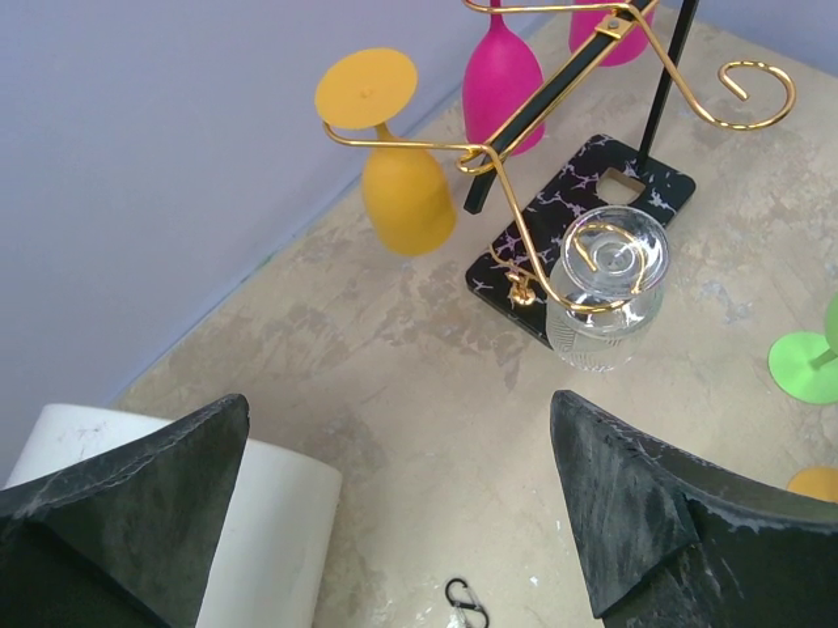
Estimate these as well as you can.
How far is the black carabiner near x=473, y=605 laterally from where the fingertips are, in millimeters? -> 52 to the right
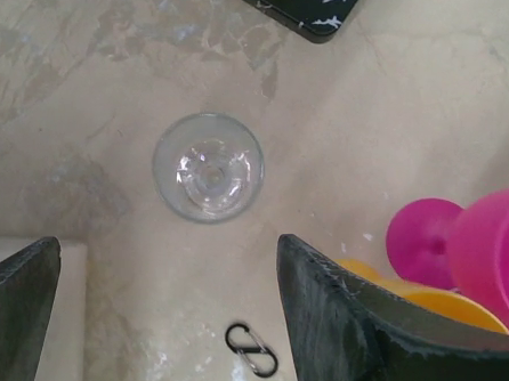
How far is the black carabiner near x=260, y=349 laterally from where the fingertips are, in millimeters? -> 65 to the right
